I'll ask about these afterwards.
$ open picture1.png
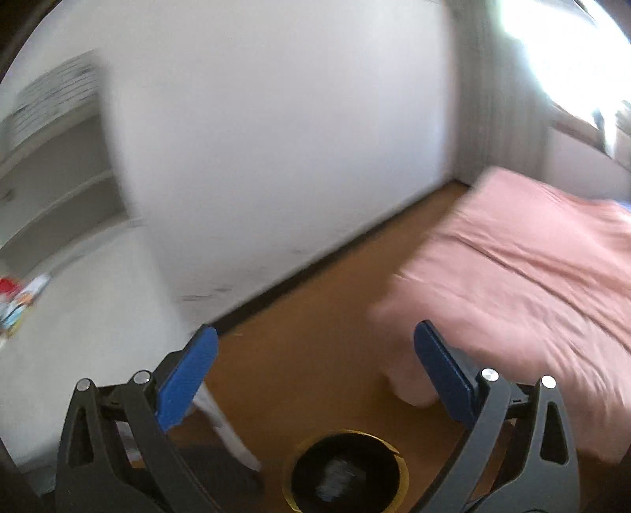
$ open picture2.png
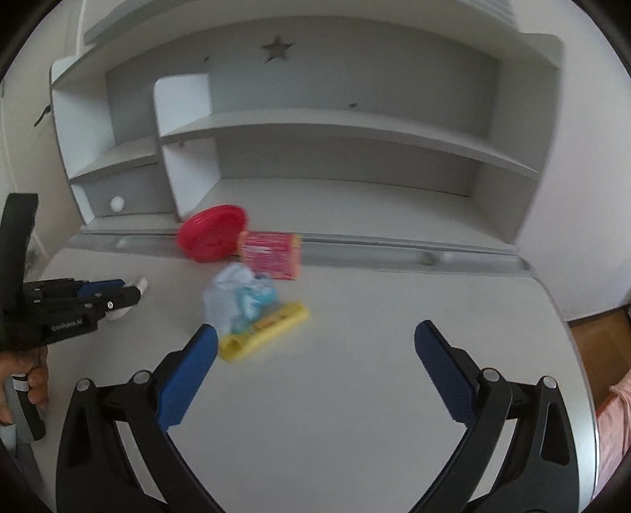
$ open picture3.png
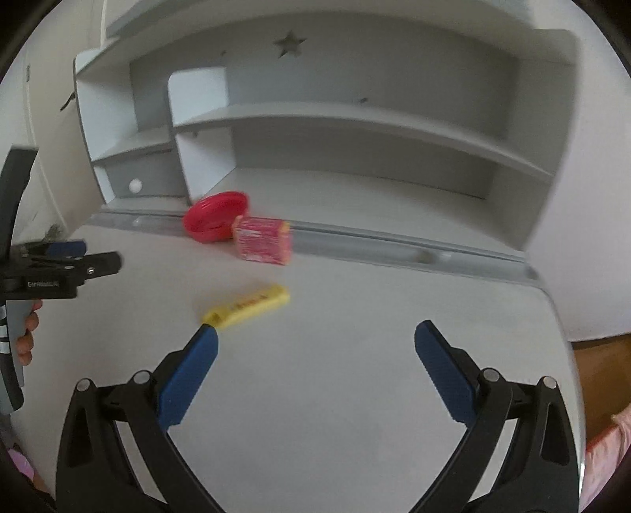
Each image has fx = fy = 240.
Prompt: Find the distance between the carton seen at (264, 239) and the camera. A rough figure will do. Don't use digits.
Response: two hundred twenty-one millimetres

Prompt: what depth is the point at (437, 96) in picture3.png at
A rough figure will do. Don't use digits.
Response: two hundred eighty-four millimetres

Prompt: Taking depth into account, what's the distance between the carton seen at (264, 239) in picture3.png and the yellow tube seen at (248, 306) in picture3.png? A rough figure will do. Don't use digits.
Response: sixty-four millimetres

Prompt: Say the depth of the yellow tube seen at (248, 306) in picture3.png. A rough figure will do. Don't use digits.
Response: one hundred ninety-two millimetres

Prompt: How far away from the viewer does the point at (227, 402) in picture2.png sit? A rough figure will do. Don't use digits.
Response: one hundred forty millimetres

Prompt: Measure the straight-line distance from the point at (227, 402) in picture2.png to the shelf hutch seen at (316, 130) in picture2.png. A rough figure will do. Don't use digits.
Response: two hundred fifty-three millimetres

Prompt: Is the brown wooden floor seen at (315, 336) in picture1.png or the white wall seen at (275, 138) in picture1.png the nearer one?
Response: the white wall

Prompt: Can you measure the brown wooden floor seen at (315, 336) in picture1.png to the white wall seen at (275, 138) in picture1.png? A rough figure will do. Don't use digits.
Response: eight hundred twenty millimetres

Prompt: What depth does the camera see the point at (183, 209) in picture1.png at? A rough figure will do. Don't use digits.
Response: six hundred ninety-nine millimetres

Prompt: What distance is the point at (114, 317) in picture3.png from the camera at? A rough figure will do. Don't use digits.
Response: one hundred seventy-nine millimetres

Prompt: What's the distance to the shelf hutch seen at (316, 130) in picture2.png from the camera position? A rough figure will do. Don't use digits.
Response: two hundred twenty-four millimetres

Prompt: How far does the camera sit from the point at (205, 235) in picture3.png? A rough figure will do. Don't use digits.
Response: two hundred fifty-four millimetres

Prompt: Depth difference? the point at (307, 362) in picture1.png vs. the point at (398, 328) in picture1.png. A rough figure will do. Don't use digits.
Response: four hundred ten millimetres

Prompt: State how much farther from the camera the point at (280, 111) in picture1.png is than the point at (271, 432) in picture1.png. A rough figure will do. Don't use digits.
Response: one hundred eleven millimetres

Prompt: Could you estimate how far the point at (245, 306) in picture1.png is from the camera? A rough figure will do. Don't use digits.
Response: one thousand seventy-eight millimetres

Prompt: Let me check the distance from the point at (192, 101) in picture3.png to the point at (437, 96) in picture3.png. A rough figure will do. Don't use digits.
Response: three hundred sixty-one millimetres

